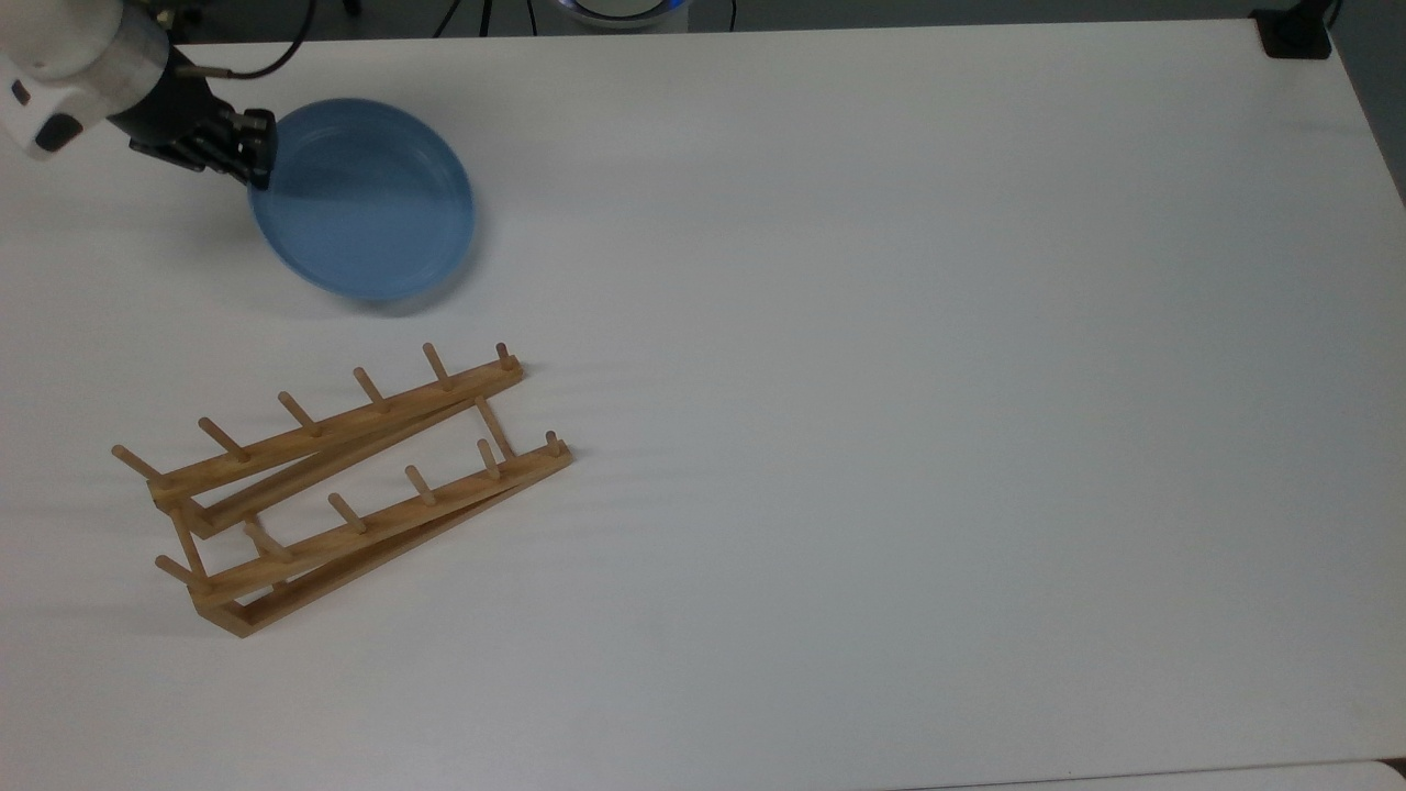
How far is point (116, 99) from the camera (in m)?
0.69
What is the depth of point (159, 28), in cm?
70.6
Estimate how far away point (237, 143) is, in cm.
82.5
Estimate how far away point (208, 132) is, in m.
0.79
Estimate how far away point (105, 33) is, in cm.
65.4
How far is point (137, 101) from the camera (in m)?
0.72
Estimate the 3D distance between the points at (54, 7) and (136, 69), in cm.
7.1
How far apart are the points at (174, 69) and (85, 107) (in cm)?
7.1
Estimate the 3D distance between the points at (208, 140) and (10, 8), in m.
0.19
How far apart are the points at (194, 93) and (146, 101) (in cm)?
3.8
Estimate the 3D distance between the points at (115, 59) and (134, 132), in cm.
8.4
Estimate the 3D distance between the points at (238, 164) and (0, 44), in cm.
21.6
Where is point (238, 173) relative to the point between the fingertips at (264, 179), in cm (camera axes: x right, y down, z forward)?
-0.9, 0.1, -3.0
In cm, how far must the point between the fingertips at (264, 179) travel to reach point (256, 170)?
3.4
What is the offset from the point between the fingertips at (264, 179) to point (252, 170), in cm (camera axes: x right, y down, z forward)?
0.9, 0.2, -4.4
